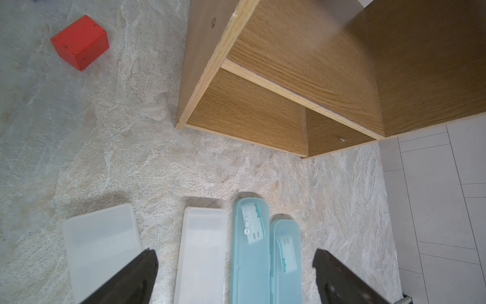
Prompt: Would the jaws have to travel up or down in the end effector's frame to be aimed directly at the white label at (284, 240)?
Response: down

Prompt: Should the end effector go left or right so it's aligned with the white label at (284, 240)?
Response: right

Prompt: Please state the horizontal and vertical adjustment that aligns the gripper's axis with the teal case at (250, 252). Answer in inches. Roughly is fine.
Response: 1 inch right and 7 inches down

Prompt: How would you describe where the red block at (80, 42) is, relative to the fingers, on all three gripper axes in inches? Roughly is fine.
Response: 8 inches left, 4 inches up and 8 inches forward

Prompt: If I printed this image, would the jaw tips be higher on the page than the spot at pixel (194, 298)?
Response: yep

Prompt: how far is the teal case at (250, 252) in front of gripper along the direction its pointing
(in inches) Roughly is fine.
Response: around 5 inches

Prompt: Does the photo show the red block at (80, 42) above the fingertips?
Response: yep

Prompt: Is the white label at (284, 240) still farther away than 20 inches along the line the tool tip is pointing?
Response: nope

